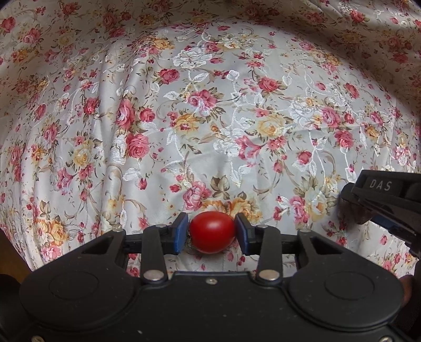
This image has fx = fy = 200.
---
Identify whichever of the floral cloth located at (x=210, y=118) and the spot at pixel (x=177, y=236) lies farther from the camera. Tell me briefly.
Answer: The floral cloth located at (x=210, y=118) is more distant.
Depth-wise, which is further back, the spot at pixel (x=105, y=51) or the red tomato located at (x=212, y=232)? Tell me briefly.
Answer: The spot at pixel (x=105, y=51) is deeper.
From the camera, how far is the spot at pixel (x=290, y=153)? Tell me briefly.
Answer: It's about 18 centimeters away.
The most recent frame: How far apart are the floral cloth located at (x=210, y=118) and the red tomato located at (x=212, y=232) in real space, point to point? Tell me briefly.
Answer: 11 centimeters or so.
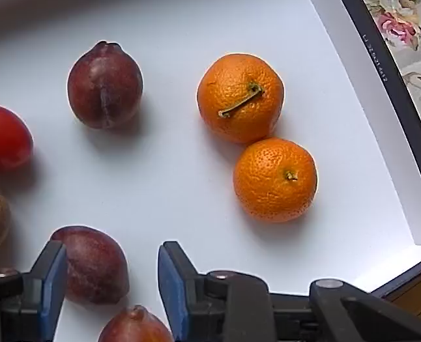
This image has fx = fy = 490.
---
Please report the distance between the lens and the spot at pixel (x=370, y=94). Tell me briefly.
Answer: The spot at pixel (x=370, y=94) sits about 25 centimeters away.
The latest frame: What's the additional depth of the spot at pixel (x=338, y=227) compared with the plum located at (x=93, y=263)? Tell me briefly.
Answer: Approximately 5 centimeters.
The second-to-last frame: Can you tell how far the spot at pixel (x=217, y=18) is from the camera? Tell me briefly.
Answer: It's roughly 23 centimeters from the lens.
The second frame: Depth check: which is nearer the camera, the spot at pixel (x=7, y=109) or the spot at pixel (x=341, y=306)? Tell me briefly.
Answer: The spot at pixel (x=341, y=306) is closer to the camera.
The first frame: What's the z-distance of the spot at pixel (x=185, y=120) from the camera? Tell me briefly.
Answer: About 18 centimeters from the camera.
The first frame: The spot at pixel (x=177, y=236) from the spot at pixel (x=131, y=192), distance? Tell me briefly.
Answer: Just about 8 centimeters.
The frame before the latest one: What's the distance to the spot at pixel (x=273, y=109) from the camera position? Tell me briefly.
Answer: I'd estimate 19 centimeters.
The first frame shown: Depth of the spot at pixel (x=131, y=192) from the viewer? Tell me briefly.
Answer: The camera is 16 centimeters from the spot at pixel (x=131, y=192).
